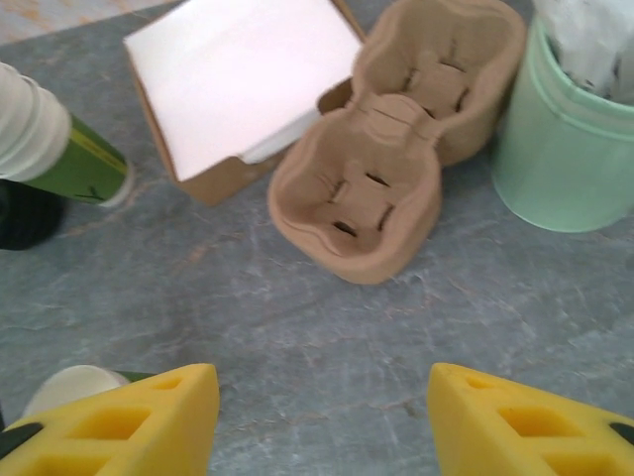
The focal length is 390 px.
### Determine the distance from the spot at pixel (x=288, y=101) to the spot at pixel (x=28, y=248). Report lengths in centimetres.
Somewhere around 34.1 centimetres.

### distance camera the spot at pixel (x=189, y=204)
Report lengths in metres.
I'd estimate 0.398 metres.

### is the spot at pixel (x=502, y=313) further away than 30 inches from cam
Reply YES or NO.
NO

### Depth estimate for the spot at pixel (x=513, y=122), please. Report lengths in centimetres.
Around 23.9 centimetres.

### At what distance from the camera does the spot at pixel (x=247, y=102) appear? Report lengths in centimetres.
35.3 centimetres from the camera.

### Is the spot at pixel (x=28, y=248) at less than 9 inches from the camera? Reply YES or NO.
NO

